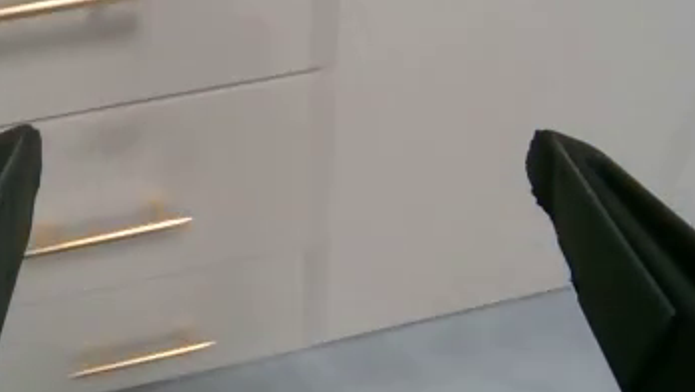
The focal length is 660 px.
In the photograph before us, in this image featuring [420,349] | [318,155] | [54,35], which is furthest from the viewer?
[420,349]

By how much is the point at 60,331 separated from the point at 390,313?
1.244 ft

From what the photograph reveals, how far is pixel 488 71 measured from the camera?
55.9 cm

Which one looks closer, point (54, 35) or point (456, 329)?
point (54, 35)

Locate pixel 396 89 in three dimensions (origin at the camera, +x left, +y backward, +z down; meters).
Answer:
(-0.037, -0.541, -0.087)

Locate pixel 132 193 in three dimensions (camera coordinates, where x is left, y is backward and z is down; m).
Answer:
(0.181, -0.528, -0.002)

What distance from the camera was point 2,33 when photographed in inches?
15.34

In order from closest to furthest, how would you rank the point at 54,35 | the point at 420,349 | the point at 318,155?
the point at 54,35, the point at 318,155, the point at 420,349

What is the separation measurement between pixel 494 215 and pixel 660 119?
0.18 metres

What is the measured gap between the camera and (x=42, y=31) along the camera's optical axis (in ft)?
1.31

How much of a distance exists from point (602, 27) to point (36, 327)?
1.920 feet

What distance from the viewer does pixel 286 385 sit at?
94.7cm

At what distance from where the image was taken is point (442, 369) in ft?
3.28

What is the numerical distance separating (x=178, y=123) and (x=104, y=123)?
0.185 ft

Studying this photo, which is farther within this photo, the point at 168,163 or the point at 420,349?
the point at 420,349

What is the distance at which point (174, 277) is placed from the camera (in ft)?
2.06

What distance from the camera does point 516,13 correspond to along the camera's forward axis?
0.52 m

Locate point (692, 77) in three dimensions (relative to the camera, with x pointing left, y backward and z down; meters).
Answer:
(-0.312, -0.652, -0.111)

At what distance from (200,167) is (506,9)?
270 millimetres

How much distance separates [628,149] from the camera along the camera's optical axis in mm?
707

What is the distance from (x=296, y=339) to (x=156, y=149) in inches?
14.16

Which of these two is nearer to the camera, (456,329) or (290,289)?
(290,289)

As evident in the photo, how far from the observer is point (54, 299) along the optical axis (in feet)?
1.95
